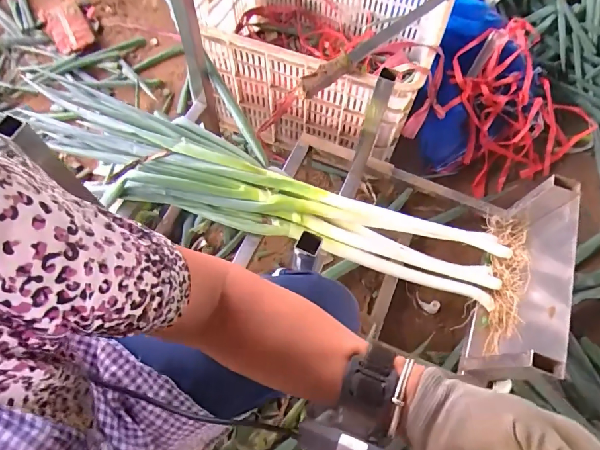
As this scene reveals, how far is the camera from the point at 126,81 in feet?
3.571

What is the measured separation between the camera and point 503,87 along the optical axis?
1007mm

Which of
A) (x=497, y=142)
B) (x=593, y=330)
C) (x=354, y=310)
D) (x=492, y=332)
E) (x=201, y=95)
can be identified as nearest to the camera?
(x=354, y=310)

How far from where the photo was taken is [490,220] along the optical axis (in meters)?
0.708

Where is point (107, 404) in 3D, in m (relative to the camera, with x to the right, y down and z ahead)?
(-0.184, 0.172, 0.362)

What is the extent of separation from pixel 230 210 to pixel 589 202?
98.9 cm

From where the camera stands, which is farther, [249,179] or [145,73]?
[145,73]

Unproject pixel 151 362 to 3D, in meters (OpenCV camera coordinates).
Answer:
(-0.144, 0.133, 0.366)

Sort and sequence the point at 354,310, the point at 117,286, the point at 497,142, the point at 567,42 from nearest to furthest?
1. the point at 117,286
2. the point at 354,310
3. the point at 497,142
4. the point at 567,42

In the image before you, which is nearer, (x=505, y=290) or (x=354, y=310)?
(x=354, y=310)

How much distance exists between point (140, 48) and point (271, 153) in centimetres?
56.4

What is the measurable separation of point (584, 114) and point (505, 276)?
2.345ft

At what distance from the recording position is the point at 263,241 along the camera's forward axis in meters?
0.676

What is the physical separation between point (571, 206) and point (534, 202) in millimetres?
52

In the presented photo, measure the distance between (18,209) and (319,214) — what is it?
493 millimetres

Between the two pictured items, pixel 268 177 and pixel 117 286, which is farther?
pixel 268 177

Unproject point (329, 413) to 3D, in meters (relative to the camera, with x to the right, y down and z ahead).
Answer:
(0.022, 0.142, 0.286)

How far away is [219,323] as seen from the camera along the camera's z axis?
299 mm

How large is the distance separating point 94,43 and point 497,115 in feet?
3.886

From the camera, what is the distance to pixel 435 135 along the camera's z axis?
1015 millimetres

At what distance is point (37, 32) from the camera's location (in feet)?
3.930

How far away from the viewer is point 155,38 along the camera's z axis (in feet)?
3.840

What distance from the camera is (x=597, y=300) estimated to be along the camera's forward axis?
2.781 feet
